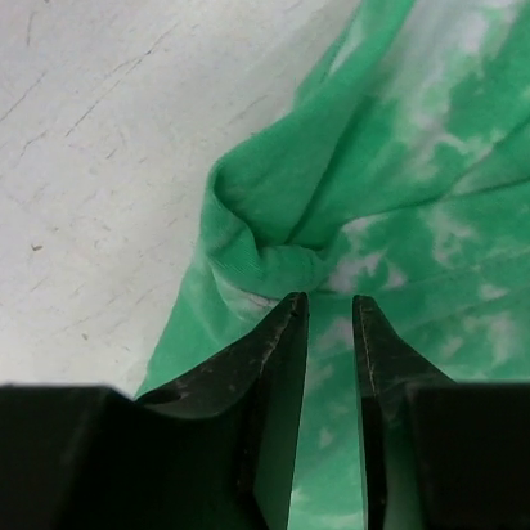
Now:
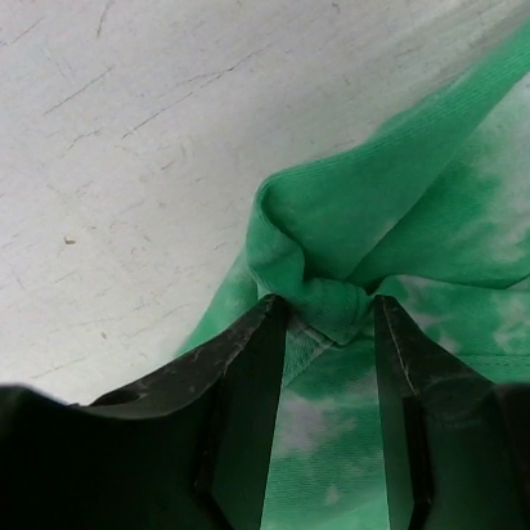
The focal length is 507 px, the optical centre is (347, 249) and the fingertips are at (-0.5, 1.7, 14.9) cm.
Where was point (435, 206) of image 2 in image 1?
[355, 139]
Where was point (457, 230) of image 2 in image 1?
[375, 157]
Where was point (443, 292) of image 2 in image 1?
[380, 225]
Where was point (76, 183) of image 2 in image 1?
[33, 188]
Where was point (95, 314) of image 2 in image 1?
[73, 316]
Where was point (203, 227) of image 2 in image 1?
[154, 205]
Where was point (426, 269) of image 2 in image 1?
[360, 205]
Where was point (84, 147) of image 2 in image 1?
[34, 152]
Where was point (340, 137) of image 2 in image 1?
[254, 94]
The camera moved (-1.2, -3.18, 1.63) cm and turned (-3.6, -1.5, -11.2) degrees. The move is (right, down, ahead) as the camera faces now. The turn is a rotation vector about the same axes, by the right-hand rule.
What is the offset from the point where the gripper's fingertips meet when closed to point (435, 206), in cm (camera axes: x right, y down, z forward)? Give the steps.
Same point in image 1: (355, 139)
Lens distortion: small
Without the rotation = (355, 139) rotated by (3.6, 1.5, 11.2) degrees = (393, 110)
Disparity in y = 110 - 206 = -96 px
Pixels from centre = 110 - 249 = -139 px
Depth = (focal length * move down - pixels from centre * move ahead) / disparity = (507 * (-3.18) - (-139) * 1.63) / (-96) = (-1612.26 - (-226.57)) / (-96) = -1385.69 / (-96) = 14.4 cm
Right of the camera = (x - centre x) * depth / focal length = (435 - 347) * 14.4 / 507 = 2.5 cm
Down from the camera = (y - centre y) * depth / focal length = (206 - 249) * 14.4 / 507 = -1.2 cm
Offset = (right, down, depth) - fingertips = (2.5, -1.2, 14.4) - (-0.5, 1.7, 14.9) = (3.0, -2.9, -0.5) cm
Between the fingers? no
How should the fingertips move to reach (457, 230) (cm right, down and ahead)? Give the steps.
Same point in image 1: (375, 157)
Lens distortion: small
Without the rotation = (375, 157) rotated by (3.6, 1.5, 11.2) degrees = (409, 132)
Disparity in y = 132 - 230 = -98 px
Pixels from centre = 132 - 249 = -117 px
Depth = (focal length * move down - pixels from centre * move ahead) / disparity = (507 * (-3.18) - (-117) * 1.63) / (-98) = (-1612.26 - (-190.71)) / (-98) = -1421.55 / (-98) = 14.5 cm
Right of the camera = (x - centre x) * depth / focal length = (457 - 347) * 14.5 / 507 = 3.1 cm
Down from the camera = (y - centre y) * depth / focal length = (230 - 249) * 14.5 / 507 = -0.5 cm
Offset = (right, down, depth) - fingertips = (3.1, -0.5, 14.5) - (-0.5, 1.7, 14.9) = (3.6, -2.2, -0.4) cm
Between the fingers? maybe
